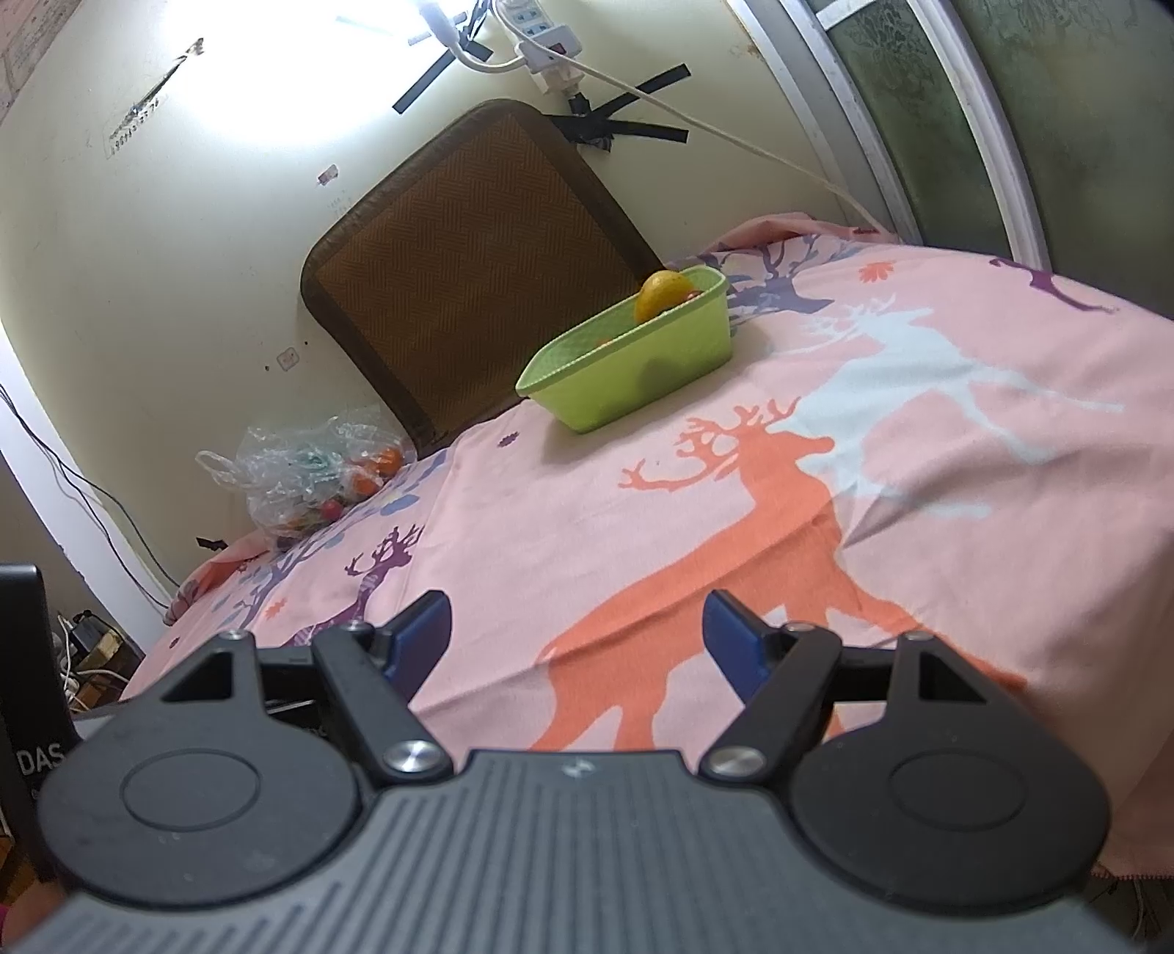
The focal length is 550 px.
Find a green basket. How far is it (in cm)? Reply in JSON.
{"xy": [609, 365], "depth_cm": 35.4}
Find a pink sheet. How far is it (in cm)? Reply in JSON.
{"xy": [931, 439], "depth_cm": 18.3}
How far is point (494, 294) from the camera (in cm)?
61.8
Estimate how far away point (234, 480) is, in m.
0.67
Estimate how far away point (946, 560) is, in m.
0.14
